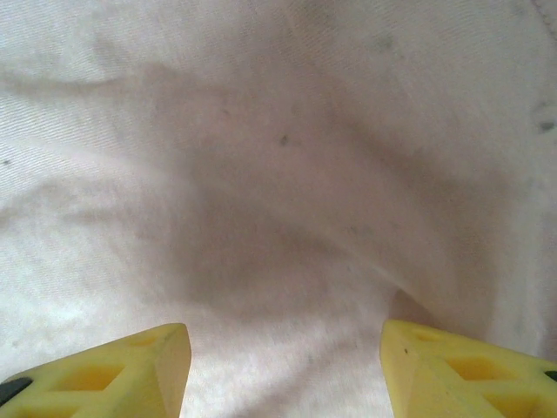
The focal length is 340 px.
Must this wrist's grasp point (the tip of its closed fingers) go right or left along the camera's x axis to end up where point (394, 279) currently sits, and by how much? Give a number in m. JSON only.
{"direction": "right", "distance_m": 0.032}

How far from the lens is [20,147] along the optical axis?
0.112 metres

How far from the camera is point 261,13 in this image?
0.093 m

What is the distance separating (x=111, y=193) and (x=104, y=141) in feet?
0.055

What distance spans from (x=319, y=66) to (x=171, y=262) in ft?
0.244

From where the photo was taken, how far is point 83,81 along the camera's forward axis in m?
0.105

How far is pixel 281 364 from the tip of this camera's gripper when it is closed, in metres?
0.021

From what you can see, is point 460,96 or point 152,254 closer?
point 460,96

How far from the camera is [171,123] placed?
0.335 ft

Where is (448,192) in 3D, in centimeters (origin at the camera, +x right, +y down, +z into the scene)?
(4.6, -0.5, 9.3)

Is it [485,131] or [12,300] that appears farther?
[12,300]

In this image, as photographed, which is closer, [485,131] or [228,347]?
[485,131]

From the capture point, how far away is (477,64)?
87mm

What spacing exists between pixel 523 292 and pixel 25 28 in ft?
0.550

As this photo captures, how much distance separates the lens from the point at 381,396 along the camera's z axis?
0.344ft

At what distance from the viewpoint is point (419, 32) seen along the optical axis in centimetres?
8.8

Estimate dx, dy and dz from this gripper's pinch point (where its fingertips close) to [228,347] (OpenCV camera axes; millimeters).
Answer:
(-18, 10, 18)

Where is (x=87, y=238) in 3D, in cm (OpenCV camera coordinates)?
(-6.5, 1.0, 11.3)

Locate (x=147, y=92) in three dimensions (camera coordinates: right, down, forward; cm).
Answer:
(-4.0, -3.5, 10.2)

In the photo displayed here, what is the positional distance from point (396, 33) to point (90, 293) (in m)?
0.126

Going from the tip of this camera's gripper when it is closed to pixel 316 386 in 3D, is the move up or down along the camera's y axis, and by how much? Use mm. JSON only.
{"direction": "down", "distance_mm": 21}

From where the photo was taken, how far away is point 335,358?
4.15 inches

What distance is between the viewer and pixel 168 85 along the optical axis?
0.101 metres

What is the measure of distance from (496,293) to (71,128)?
13.8 centimetres
